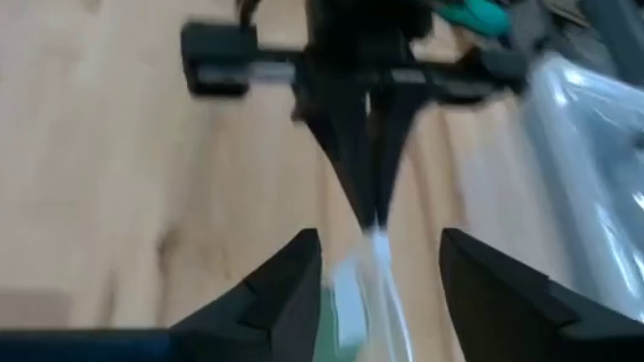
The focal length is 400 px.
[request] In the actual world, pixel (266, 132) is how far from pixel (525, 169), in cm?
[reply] Best guess: 34.7 cm.
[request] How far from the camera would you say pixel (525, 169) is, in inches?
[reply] That's 20.5 in.
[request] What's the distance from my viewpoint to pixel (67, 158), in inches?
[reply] Roughly 12.6 in.
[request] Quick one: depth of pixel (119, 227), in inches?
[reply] Somewhere near 12.2 in.
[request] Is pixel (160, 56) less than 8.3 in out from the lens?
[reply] no
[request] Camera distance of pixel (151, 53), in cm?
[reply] It's roughly 39.2 cm from the lens.
